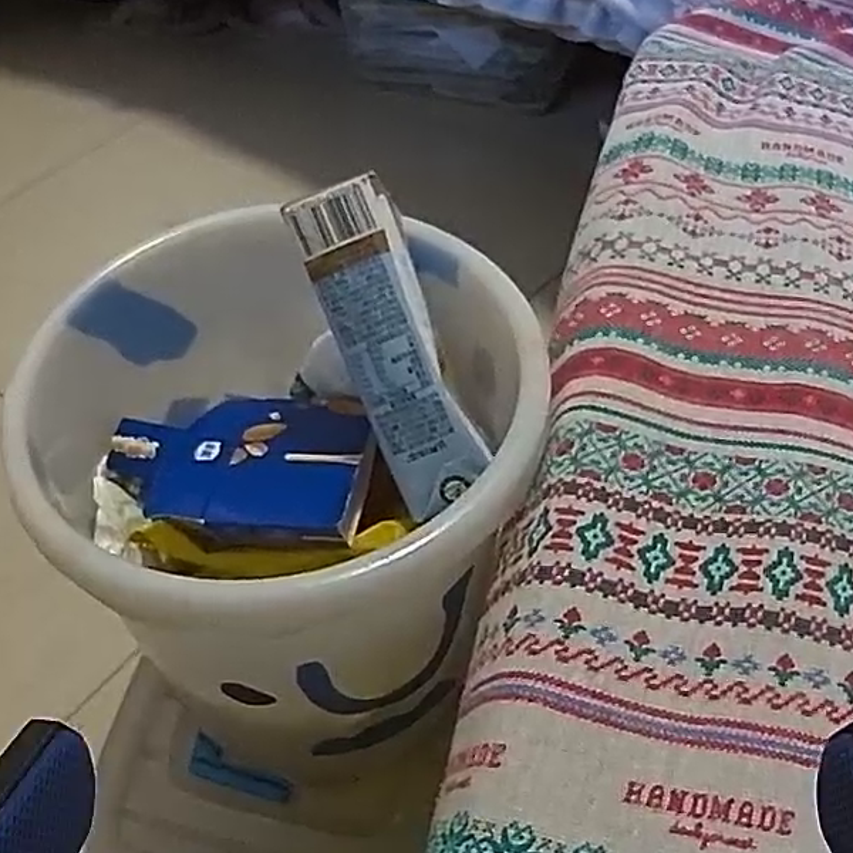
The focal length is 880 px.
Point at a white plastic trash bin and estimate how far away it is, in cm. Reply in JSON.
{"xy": [333, 657], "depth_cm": 26.1}
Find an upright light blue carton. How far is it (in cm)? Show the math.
Pixel: (380, 330)
Opposite edges: (344, 367), (433, 333)
Size in the image = √((433 - 344)² + (367 - 333)²) = 95 px
True size ≈ 3.1 cm
Distance = focal length · true size / size in the image = 880 · 3.1 / 95 = 28.7 cm
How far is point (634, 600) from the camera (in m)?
0.217
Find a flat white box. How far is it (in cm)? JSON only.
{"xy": [191, 799], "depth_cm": 36.0}
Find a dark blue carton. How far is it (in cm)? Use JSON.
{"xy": [245, 479], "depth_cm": 28.6}
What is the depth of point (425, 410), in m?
0.281
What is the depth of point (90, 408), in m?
0.309
